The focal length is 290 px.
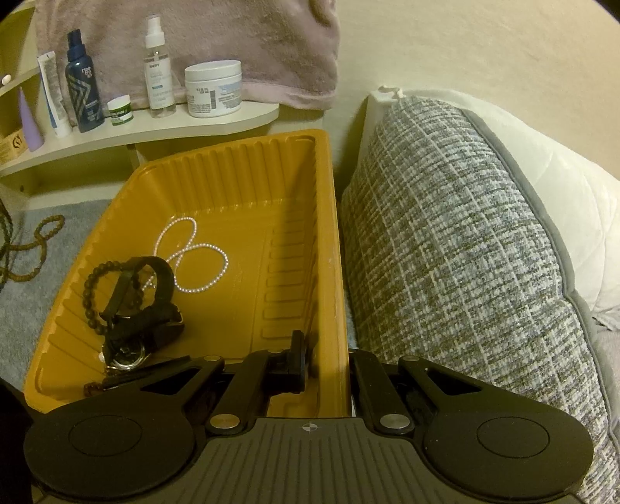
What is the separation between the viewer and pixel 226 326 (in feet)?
0.65

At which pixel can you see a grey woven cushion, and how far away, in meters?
(457, 248), 0.154 meters

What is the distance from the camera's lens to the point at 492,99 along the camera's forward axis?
31.8 cm

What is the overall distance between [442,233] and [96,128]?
0.41 metres

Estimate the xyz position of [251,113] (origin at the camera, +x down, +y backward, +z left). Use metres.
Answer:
(-0.164, -0.271, 0.062)

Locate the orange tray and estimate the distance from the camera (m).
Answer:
(333, 240), 0.140 m

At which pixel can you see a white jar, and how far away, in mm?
(213, 92), 242 mm

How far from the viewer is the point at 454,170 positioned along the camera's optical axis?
0.542 ft

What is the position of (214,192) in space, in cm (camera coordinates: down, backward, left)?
(-7.7, -27.9, 9.8)

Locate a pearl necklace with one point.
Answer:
(193, 252)

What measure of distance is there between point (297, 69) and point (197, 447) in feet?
1.14

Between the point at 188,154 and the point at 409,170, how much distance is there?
0.681 feet

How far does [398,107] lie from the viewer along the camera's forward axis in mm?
221

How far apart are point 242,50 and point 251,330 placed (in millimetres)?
297

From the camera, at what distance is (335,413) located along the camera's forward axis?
0.275 ft

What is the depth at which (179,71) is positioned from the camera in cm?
25.8

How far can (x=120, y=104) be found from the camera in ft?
0.83

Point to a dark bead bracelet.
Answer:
(91,294)

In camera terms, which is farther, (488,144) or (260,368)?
(488,144)

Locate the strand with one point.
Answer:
[7, 232]

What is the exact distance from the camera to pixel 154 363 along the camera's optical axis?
0.18 meters

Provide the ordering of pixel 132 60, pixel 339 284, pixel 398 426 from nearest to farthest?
pixel 398 426 → pixel 339 284 → pixel 132 60

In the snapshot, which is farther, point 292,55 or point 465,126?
point 292,55
